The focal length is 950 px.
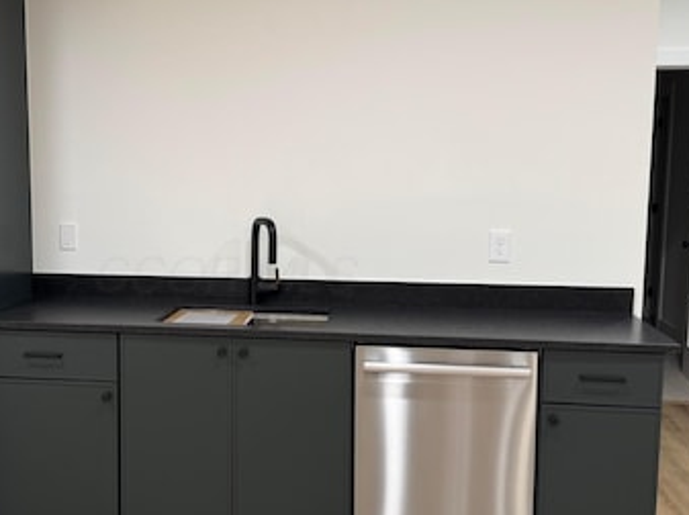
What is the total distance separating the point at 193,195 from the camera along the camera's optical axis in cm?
364

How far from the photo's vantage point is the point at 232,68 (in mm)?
3581

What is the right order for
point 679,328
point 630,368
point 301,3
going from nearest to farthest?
point 630,368
point 301,3
point 679,328

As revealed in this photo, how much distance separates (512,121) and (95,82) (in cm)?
158

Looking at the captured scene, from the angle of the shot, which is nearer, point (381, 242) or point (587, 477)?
point (587, 477)

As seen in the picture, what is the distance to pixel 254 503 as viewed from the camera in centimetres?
313

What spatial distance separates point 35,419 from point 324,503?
102 cm

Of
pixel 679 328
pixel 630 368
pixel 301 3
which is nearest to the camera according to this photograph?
pixel 630 368

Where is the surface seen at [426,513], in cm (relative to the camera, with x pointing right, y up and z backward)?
(26, -82, -308)

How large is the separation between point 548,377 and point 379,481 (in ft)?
2.05

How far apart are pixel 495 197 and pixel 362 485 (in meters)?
1.18

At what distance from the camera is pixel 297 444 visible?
310 cm

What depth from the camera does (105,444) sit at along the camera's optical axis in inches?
124

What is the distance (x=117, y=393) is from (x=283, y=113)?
1.22 metres

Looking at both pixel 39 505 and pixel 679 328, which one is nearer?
pixel 39 505

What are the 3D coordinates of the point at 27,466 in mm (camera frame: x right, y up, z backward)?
(-1093, -726, -3170)

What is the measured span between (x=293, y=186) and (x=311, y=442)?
39.9 inches

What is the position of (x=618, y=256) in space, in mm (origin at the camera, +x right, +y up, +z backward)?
(973, 2, -3563)

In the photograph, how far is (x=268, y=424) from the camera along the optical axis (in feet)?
10.2

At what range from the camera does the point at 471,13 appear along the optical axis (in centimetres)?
351

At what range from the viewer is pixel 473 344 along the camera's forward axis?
118 inches

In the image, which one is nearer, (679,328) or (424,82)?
(424,82)

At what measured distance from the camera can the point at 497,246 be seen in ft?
11.7
